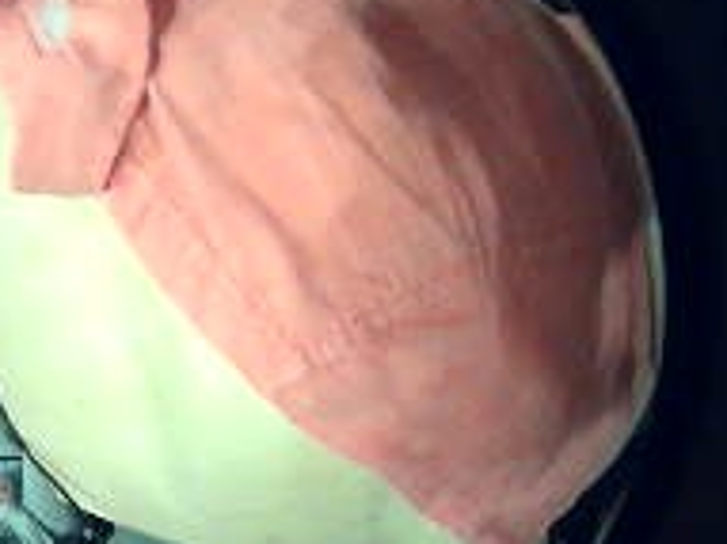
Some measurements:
Q: Estimate how far from the lens point (397, 427) is. Answer in centimetres. Roughly is fine.
A: 11 cm
Q: Quick one: depth of point (397, 378)? Answer in centimetres. Roughly is fine.
A: 10 cm
Q: How far is point (363, 169) from where the picture was taken? Answer in centimetres. Roughly is fine.
A: 9 cm
Q: For this image, determine the depth of point (245, 310). Answer in centimetres. Roughly is fine.
A: 9 cm
Q: Say which is more distant from the camera: point (20, 408) or point (116, 131).
A: point (20, 408)
